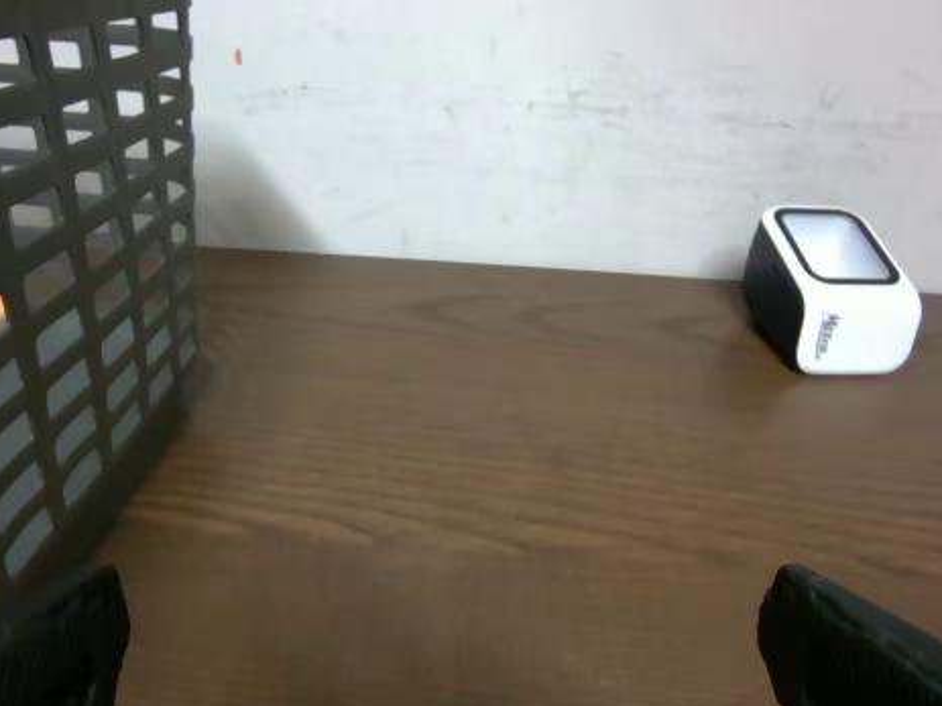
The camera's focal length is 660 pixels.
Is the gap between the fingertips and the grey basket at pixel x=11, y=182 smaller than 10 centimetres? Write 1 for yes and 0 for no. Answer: 0
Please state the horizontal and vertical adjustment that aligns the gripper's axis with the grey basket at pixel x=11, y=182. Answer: left 13.1 centimetres and up 3.5 centimetres
